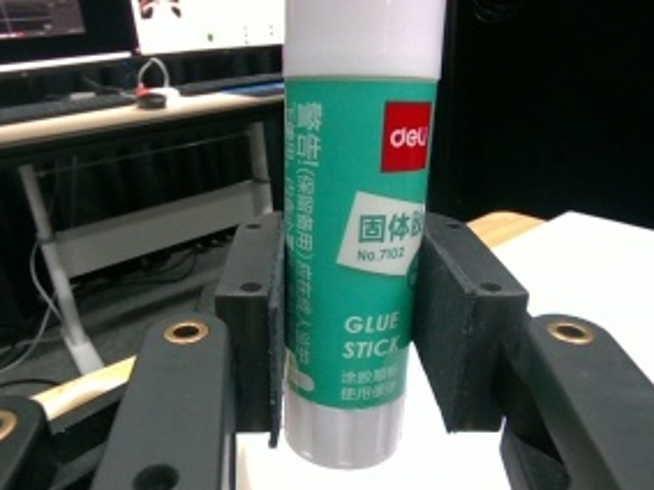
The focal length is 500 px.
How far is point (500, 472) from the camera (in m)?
0.28
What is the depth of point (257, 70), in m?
2.11
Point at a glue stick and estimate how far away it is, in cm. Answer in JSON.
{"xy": [361, 42], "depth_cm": 7.0}
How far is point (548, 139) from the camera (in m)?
1.19
